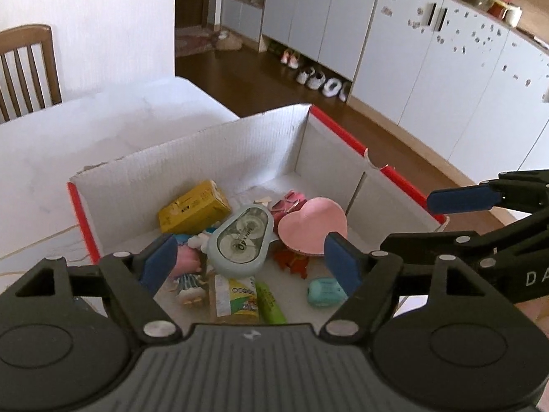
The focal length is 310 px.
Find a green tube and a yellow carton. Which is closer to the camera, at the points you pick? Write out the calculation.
Green tube: pixel (269, 304), depth: about 27.2 cm
Yellow carton: pixel (195, 206), depth: about 30.5 cm
Compare the depths: 27.2 < 30.5
Closer to the camera: green tube
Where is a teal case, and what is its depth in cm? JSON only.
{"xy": [325, 293], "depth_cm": 27.7}
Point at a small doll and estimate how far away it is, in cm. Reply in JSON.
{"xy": [188, 260], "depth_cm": 28.7}
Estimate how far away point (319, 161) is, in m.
0.390
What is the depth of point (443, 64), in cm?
145.4
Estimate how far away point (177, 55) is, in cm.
249.2
